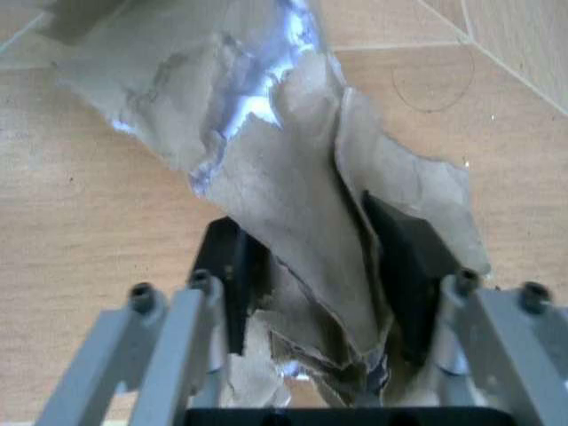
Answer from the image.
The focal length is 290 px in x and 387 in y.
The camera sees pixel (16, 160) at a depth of 15 cm.
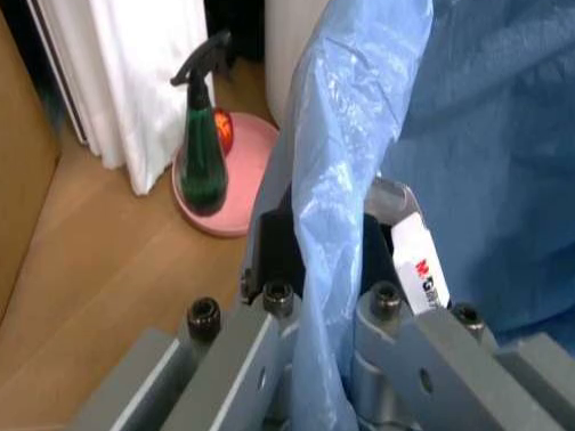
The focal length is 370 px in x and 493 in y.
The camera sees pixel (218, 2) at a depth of 82 cm.
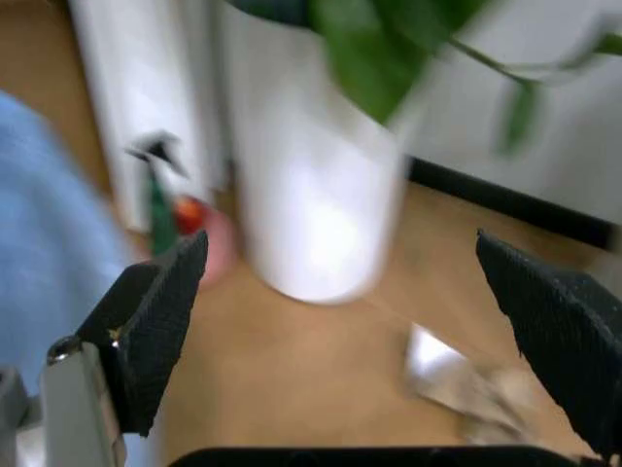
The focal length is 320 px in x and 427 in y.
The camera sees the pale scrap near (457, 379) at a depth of 53 cm.
